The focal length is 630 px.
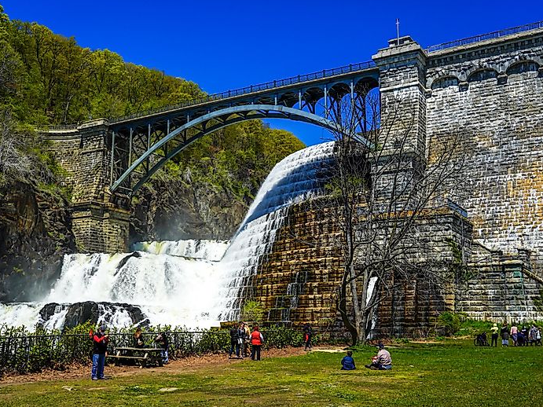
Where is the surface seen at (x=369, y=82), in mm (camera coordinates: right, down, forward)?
(6320, -7816, 40740)

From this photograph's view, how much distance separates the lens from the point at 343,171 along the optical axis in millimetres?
23464

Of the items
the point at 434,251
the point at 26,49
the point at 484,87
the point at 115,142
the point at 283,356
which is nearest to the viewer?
the point at 283,356

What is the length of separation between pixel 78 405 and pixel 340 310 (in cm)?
1299

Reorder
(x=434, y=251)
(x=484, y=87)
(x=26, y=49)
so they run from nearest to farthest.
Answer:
(x=434, y=251), (x=484, y=87), (x=26, y=49)

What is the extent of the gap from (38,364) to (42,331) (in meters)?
1.30

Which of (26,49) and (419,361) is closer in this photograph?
(419,361)

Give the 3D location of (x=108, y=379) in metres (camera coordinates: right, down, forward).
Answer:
(-3.95, 4.24, 15.20)

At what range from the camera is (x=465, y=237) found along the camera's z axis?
31.6 metres

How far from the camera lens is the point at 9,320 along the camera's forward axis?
1401 inches

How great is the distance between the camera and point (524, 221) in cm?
3281

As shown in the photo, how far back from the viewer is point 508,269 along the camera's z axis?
1082 inches

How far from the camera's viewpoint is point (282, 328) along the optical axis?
24.0 meters

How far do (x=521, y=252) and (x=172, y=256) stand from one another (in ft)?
70.2

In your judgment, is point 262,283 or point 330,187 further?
point 330,187

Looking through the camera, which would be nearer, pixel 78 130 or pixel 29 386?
pixel 29 386

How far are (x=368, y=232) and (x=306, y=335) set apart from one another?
5.25 m

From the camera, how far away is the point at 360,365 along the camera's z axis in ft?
54.5

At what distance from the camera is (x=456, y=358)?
17127mm

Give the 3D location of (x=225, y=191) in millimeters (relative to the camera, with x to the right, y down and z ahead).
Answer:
(-4737, -1245, 64428)

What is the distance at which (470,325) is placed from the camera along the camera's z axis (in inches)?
1054

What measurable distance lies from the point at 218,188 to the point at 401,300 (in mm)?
39142

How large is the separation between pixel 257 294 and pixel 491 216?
1320 centimetres
